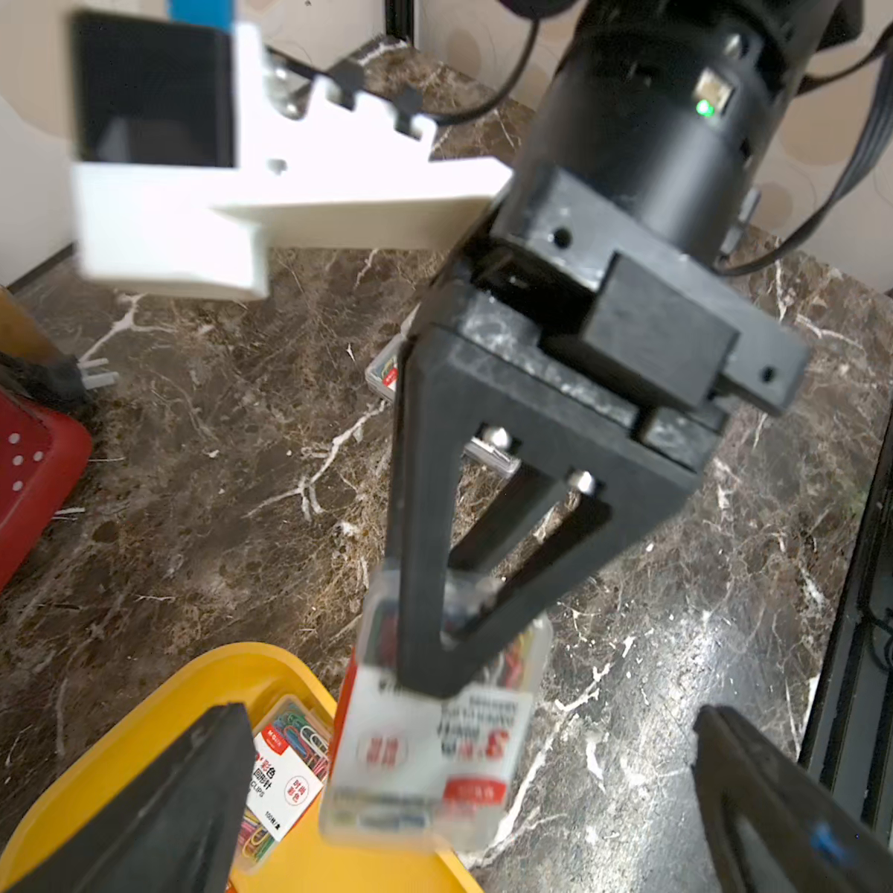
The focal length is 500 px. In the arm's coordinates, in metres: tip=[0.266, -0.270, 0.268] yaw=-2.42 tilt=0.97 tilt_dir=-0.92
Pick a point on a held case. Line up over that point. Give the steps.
Held case: at (426, 758)
Where the gripper would land: (455, 730)
Error right in the picture ≈ -0.007 m
Error up in the picture ≈ -0.006 m
Picture right, in the arm's axes = (cos(yaw), sin(yaw)) = (cos(-2.42), sin(-2.42)) = (-0.751, -0.661)
Picture up, in the arm's axes = (-sin(yaw), cos(yaw)) = (0.661, -0.751)
Move = error right × picture right + error up × picture up = -0.007 × (-0.751, -0.661) + (-0.006) × (0.661, -0.751) = (0.001, 0.009) m
New position = tip + move = (0.266, -0.270) + (0.001, 0.009) = (0.267, -0.261) m
Length of the move = √(0.001² + 0.009²) = 0.009 m
Lined up before moving (within 0.02 m)? 0.009 < 0.02, so yes
